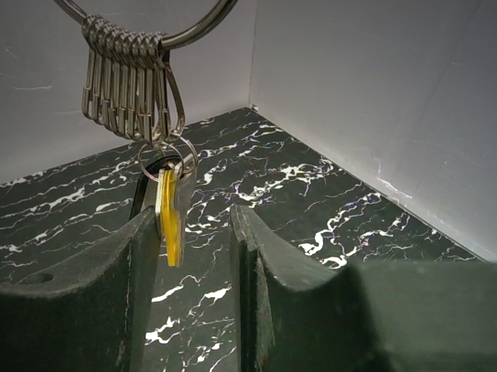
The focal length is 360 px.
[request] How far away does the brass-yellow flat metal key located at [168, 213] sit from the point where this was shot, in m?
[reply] 0.138
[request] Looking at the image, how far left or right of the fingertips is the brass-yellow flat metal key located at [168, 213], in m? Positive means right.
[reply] -0.009
